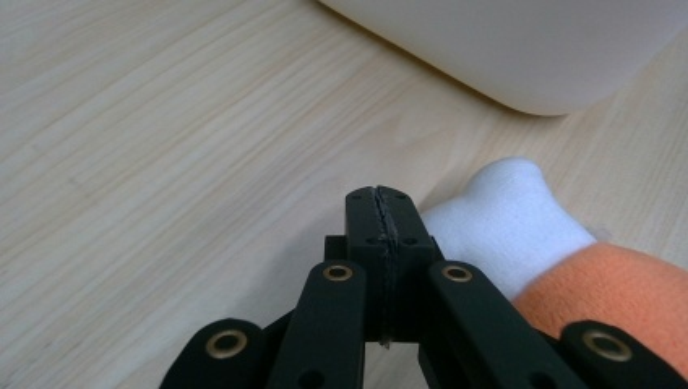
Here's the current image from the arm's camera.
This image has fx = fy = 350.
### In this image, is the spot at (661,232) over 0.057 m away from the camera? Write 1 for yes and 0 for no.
1

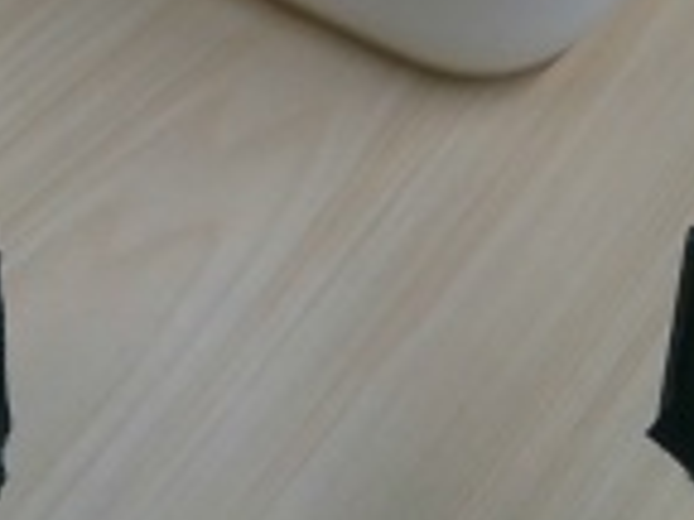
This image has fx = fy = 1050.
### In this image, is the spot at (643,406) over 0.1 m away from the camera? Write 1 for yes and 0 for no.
1

